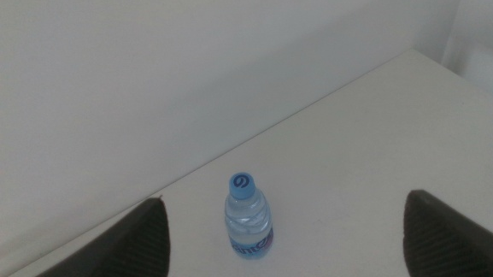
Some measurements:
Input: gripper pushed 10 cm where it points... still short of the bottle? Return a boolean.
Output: true
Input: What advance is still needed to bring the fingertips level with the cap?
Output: 33.0 cm
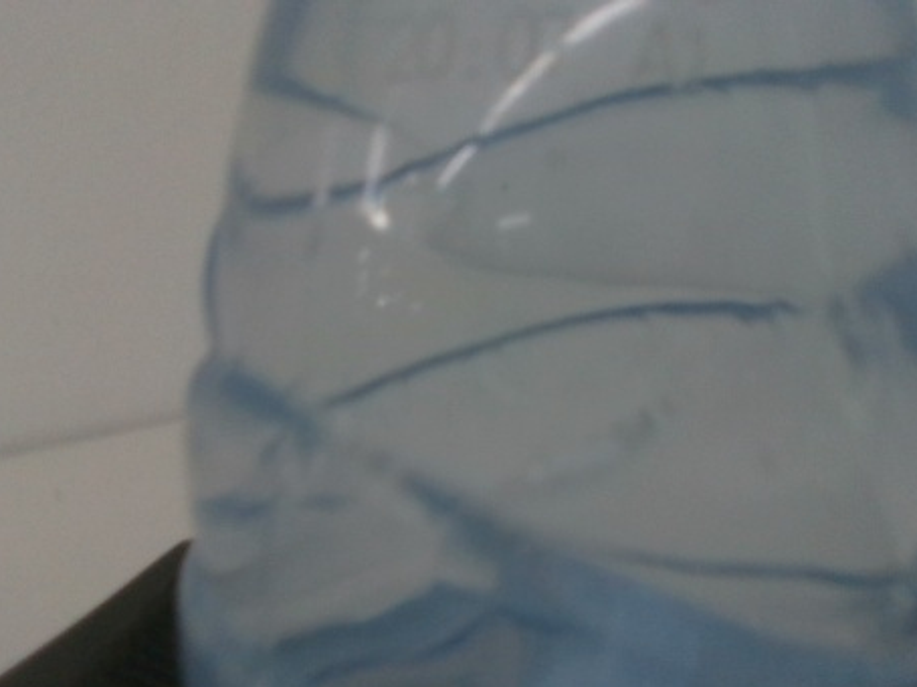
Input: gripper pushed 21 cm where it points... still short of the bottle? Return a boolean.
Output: false
